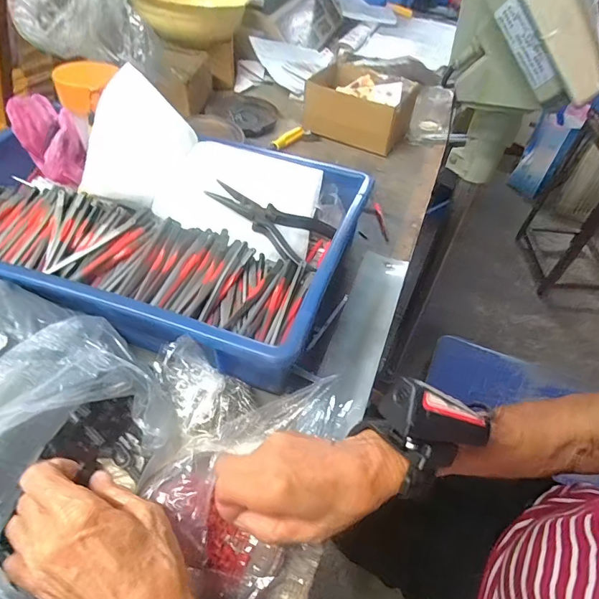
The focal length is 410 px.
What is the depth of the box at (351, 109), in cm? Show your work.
Endpoints: (305, 88), (409, 123)
Real span ≈ 17.4 cm
Span in pixels = √((409 - 305)² + (123 - 88)²) = 110 px
Distance = focal length × real span / span in pixels = 410 × 17.4 / 110 = 64.9 cm
